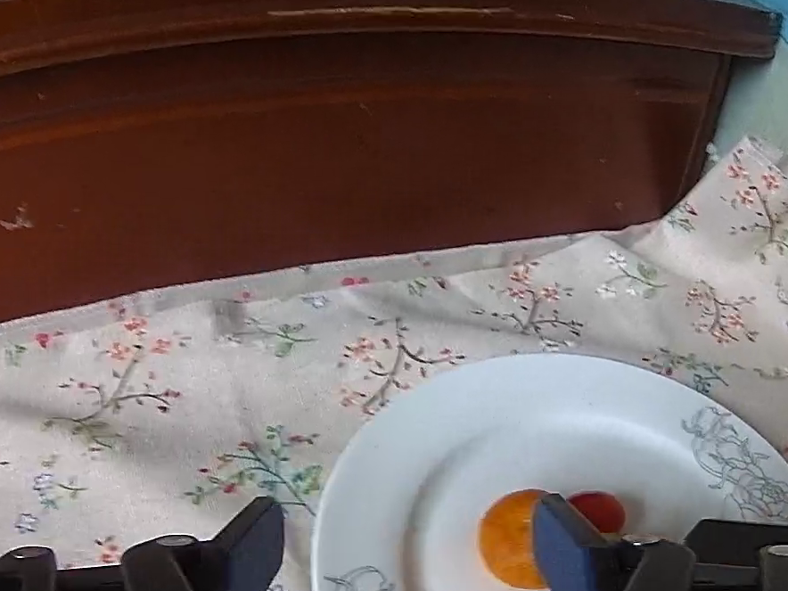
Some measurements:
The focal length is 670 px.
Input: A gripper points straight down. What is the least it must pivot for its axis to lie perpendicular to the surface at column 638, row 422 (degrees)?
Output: 16°
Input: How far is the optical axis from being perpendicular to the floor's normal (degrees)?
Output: 40°
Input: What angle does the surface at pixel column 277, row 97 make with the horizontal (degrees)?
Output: 89°
